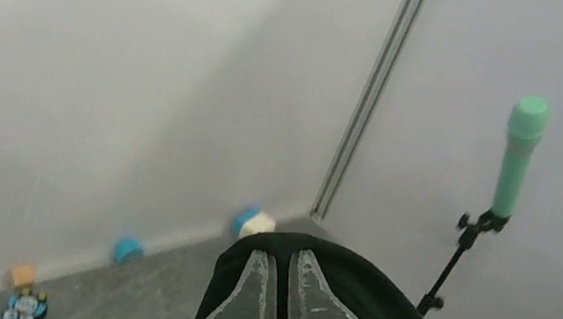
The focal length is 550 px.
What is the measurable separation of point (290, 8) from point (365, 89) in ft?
0.952

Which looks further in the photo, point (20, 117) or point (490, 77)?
point (490, 77)

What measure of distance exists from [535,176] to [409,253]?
30.5cm

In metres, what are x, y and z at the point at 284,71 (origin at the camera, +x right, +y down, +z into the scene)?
(0.005, -0.148, 0.940)

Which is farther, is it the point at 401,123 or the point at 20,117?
the point at 401,123

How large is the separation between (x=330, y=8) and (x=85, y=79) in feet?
1.348

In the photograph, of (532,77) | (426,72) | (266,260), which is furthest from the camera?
(426,72)

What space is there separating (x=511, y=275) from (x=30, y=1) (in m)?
0.822

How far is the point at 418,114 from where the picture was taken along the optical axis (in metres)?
1.028

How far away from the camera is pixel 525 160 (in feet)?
2.299

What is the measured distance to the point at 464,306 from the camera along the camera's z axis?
98.6 centimetres

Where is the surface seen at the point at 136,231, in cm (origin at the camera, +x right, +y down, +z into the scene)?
(-25.5, 12.6, 96.3)

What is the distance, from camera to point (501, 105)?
0.901 m

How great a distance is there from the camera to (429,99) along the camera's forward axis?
3.298 ft

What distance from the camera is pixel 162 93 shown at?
2.703 ft

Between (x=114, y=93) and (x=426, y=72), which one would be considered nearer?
(x=114, y=93)

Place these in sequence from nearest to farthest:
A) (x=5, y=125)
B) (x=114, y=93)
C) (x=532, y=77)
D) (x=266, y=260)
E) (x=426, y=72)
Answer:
(x=266, y=260), (x=5, y=125), (x=114, y=93), (x=532, y=77), (x=426, y=72)

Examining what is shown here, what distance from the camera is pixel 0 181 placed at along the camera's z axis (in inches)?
29.56

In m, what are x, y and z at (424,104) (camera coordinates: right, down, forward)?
(0.265, -0.101, 1.016)

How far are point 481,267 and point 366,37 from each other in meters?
0.463

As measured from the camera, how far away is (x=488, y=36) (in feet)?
2.977

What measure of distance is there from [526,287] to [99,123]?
727 millimetres

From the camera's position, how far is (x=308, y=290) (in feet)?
0.344
